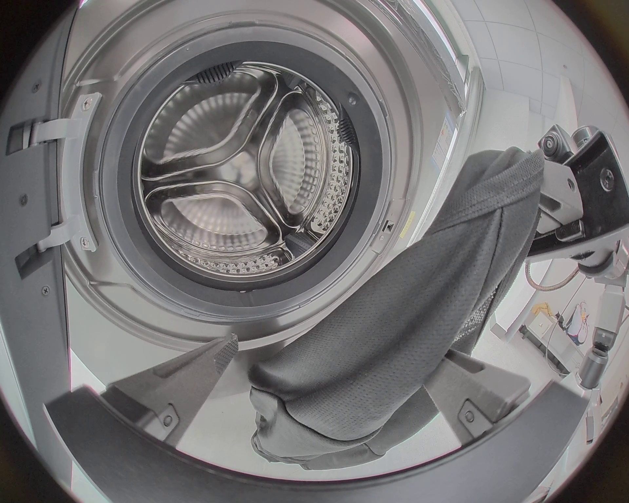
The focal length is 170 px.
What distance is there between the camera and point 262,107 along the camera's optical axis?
0.333 meters

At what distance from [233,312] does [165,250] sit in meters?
0.122

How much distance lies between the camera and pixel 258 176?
403 mm

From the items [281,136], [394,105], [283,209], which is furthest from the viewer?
[283,209]

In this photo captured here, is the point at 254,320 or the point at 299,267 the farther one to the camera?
the point at 299,267

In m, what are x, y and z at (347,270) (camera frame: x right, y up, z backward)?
(0.056, -0.033, -0.283)

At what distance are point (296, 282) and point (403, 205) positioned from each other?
0.754 ft

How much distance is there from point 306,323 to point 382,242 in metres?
0.204

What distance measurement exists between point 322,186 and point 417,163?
0.303 m

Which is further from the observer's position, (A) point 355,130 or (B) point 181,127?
(B) point 181,127

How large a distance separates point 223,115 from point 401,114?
37.4 cm

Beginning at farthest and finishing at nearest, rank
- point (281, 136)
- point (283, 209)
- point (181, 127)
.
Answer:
point (283, 209)
point (281, 136)
point (181, 127)

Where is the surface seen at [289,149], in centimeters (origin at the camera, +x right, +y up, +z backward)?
(-6.8, 28.2, -42.0)

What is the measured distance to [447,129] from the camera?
23.2cm

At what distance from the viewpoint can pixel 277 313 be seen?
241 mm

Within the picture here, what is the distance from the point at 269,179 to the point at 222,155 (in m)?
0.134

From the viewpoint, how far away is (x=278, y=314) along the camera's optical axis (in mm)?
243

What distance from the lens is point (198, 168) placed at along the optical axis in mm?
320

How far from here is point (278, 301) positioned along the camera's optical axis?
24.3 cm

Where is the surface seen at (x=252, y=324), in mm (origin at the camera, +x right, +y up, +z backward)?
(-93, -109, -233)

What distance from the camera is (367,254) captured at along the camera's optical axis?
0.963 ft

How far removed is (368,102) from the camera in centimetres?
14.6

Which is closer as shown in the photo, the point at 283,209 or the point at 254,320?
the point at 254,320
